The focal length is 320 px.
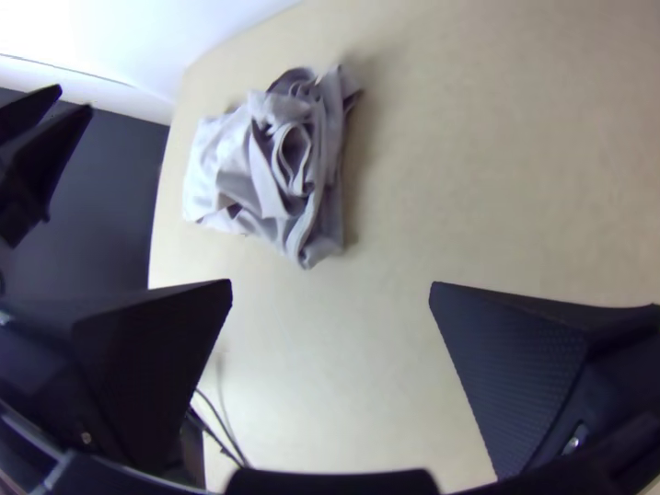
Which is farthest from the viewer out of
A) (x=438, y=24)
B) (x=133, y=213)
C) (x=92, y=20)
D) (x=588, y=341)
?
(x=133, y=213)

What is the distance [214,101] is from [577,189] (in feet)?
1.888

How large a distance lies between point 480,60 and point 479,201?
0.123 m

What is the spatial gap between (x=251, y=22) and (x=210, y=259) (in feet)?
1.419

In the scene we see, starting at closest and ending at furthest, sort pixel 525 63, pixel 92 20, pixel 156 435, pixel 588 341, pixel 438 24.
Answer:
1. pixel 588 341
2. pixel 156 435
3. pixel 525 63
4. pixel 438 24
5. pixel 92 20

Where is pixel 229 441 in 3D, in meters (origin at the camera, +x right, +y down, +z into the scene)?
(-0.173, 0.347, 0.462)

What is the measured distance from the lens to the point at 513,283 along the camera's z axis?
0.655ft

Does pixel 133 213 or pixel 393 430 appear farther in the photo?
pixel 133 213

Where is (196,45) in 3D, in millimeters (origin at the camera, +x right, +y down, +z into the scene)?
(-296, -431, 541)

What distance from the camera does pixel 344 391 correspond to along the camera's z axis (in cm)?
30.1

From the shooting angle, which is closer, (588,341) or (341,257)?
(588,341)

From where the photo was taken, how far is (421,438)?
9.49 inches

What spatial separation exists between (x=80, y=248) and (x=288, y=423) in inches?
61.04

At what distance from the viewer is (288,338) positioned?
0.358m

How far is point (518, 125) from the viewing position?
0.194 m

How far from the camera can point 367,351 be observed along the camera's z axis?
28.5 centimetres

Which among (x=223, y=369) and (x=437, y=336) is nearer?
(x=437, y=336)

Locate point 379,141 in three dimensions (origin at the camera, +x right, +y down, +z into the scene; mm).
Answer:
(46, -98, 279)

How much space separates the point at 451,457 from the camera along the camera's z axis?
0.219m

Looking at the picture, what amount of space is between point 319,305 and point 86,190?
1.563 metres

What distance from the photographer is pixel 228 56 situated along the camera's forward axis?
504 millimetres

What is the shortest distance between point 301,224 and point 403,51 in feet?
0.653

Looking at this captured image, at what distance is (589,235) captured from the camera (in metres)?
0.161
